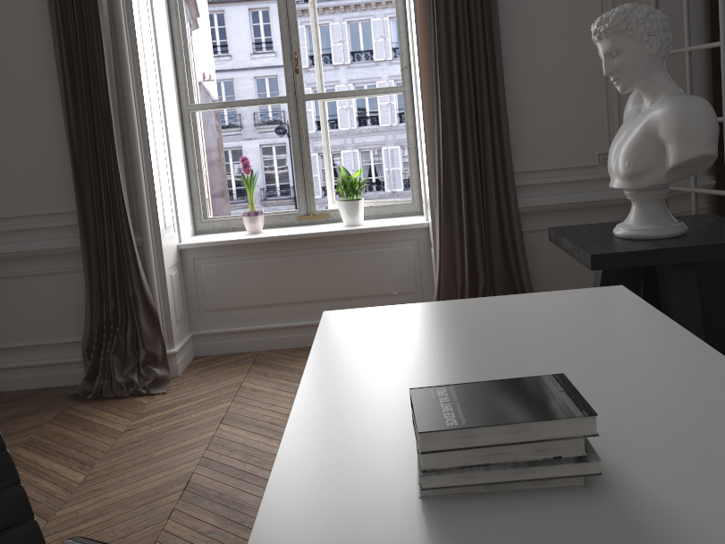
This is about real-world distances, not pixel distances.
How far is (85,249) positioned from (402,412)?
3164mm

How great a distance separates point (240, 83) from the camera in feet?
24.9

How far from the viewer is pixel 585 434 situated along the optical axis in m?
1.14

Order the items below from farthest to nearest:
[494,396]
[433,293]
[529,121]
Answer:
[433,293], [529,121], [494,396]

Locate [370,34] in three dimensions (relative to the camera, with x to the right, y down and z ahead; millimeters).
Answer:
(77, -2301, 7523)

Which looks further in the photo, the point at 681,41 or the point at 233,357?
the point at 233,357

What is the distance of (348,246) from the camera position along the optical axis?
4.70 metres

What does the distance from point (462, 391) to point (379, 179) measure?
6.60m

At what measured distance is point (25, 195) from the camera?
4334 mm

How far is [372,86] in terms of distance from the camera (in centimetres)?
762

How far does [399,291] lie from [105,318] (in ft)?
5.42

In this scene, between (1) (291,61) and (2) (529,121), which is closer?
(2) (529,121)

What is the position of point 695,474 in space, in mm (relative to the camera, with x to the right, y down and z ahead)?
(483, 293, 1154)

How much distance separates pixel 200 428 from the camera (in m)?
3.65

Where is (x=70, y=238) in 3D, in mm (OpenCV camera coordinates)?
(-1592, -186, 4360)

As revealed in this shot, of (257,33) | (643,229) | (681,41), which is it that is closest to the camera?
(643,229)

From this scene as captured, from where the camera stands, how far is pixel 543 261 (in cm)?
432

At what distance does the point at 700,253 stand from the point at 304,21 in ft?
18.2

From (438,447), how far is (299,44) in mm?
4017

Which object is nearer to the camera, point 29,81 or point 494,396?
point 494,396

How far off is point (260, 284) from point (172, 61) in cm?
147

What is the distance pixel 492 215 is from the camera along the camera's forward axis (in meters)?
4.13

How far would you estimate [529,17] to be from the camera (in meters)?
4.08
